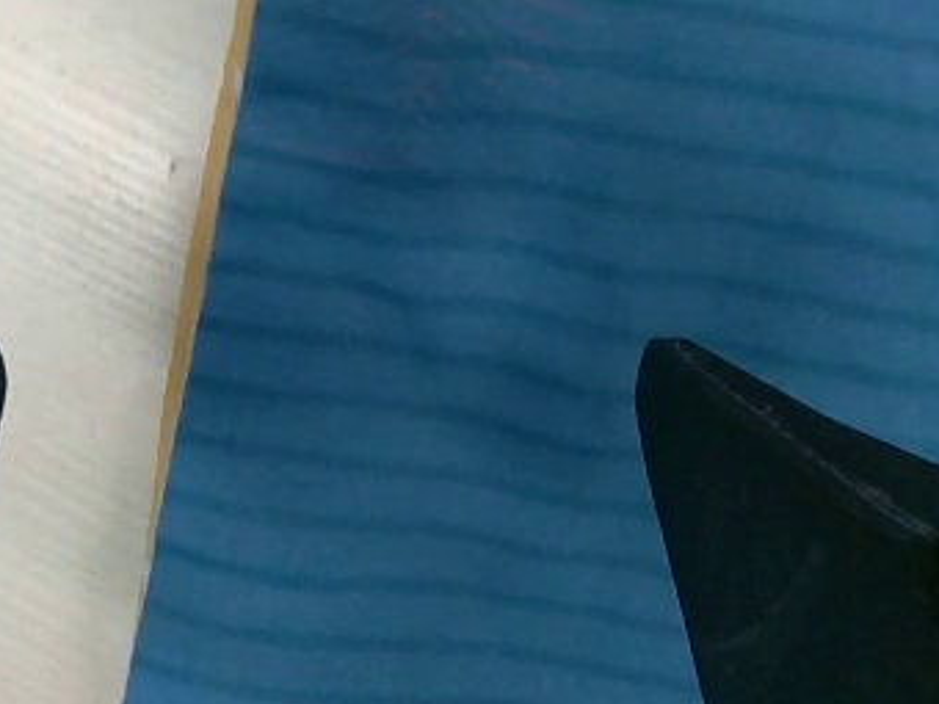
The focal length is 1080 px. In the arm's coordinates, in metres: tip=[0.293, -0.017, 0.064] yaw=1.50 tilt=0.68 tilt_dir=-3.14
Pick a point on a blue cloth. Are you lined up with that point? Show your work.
Blue cloth: pixel (752, 12)
Where the gripper would land if lowered straight down: (343, 277)
Offset right in the picture ≈ 0.069 m
Offset up in the picture ≈ 0.047 m
Picture right, in the arm's axes = (cos(yaw), sin(yaw)) = (cos(1.50), sin(1.50)) = (0.071, 0.997)
Picture up, in the arm's axes = (-sin(yaw), cos(yaw)) = (-0.997, 0.071)
Move = offset right × picture right + offset up × picture up = 0.069 × (0.071, 0.997) + 0.047 × (-0.997, 0.071) = (-0.042, 0.072) m
Target = tip + move = (0.293, -0.017) + (-0.042, 0.072) = (0.251, 0.055) m
Distance to move = √((-0.042)² + 0.072²) = 0.083 m
Lined up (within 0.02 m)? 0.083 ≥ 0.02, so no
